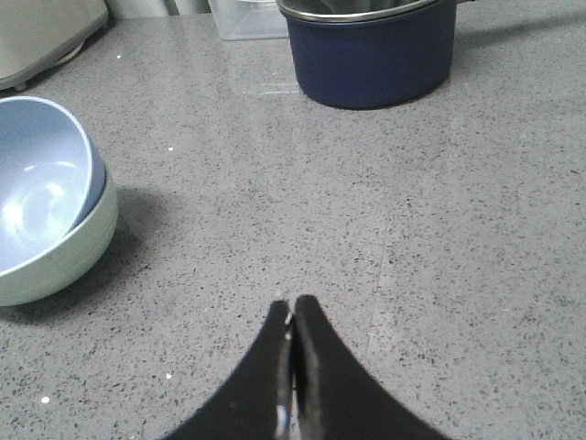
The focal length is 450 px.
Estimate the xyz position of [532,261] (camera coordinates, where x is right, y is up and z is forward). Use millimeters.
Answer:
(143, -31, 269)

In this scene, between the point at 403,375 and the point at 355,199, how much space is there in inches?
5.40

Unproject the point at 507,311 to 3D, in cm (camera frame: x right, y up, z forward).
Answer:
(11.9, -5.6, 24.9)

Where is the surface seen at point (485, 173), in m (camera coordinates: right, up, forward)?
(0.142, 0.026, 0.329)

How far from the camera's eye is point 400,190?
33.3 cm

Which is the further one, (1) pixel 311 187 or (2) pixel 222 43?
(2) pixel 222 43

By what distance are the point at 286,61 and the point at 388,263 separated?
0.318 m

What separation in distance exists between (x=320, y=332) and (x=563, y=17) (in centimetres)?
52.8

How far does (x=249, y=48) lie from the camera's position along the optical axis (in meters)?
0.567

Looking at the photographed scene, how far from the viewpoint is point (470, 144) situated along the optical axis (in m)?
0.356

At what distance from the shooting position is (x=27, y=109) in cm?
32.3

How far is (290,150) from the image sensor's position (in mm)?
394

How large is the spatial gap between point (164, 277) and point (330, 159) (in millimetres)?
162

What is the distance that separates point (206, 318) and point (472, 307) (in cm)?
15.7

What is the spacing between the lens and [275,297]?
28.3 cm

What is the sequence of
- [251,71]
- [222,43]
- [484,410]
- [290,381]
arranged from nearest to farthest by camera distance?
[290,381] < [484,410] < [251,71] < [222,43]

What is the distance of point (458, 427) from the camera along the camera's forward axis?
0.211 m

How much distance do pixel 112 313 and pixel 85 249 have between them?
45 millimetres

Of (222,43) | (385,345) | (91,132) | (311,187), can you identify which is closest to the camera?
(385,345)

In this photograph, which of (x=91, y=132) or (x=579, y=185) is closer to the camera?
(x=579, y=185)

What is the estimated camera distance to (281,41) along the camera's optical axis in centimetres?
56.4

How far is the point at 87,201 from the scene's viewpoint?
285 mm

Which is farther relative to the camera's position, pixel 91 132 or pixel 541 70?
pixel 91 132
